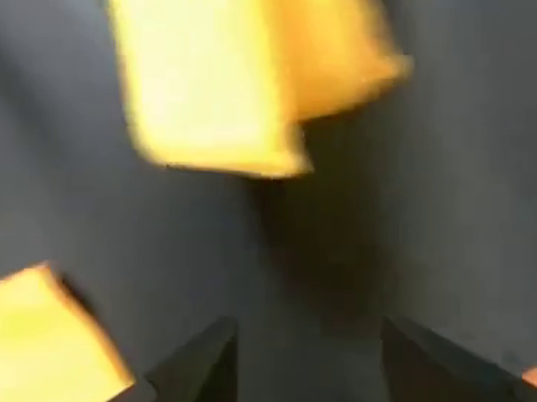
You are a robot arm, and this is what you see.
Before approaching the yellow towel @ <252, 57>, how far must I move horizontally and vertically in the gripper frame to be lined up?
The sideways and vertical offset from the gripper's axis to the yellow towel @ <252, 57> is 1.3 cm to the left and 5.9 cm up.
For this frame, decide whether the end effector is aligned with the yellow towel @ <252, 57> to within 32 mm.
Nope.
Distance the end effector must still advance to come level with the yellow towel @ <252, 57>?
The yellow towel @ <252, 57> lies ahead of the gripper tips, along the gripper axis, by 1.5 cm.
